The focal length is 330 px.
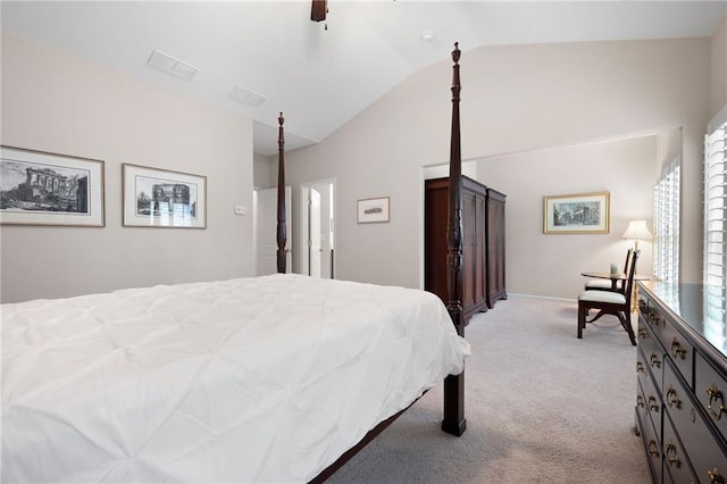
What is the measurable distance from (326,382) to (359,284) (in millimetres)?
1022

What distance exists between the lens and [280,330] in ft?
3.43

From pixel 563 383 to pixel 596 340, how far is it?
4.71 ft

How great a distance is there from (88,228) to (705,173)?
518 cm

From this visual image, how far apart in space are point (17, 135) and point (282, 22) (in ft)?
7.94

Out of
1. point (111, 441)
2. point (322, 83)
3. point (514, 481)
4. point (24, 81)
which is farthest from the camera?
point (322, 83)

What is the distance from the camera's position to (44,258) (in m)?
2.73

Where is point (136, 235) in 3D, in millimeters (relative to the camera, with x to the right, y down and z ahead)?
(-2287, -63, 3303)

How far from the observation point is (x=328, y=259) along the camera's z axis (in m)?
5.84

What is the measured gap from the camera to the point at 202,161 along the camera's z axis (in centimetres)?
385

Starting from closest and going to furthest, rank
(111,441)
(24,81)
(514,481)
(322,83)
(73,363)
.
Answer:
(111,441) → (73,363) → (514,481) → (24,81) → (322,83)

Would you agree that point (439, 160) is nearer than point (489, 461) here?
No

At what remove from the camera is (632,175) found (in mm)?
5211

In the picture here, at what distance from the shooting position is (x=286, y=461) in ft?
2.92

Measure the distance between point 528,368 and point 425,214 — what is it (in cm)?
235

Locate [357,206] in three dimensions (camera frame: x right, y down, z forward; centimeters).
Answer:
(-10, -55, 500)

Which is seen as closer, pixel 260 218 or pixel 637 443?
pixel 637 443

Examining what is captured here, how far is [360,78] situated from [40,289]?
13.0 ft

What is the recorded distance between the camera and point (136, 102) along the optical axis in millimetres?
3264

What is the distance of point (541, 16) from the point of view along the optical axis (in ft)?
9.75

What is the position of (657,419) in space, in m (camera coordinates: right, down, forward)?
(1.21, 0.73, 1.35)

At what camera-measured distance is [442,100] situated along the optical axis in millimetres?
4184

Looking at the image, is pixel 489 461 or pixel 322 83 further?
pixel 322 83
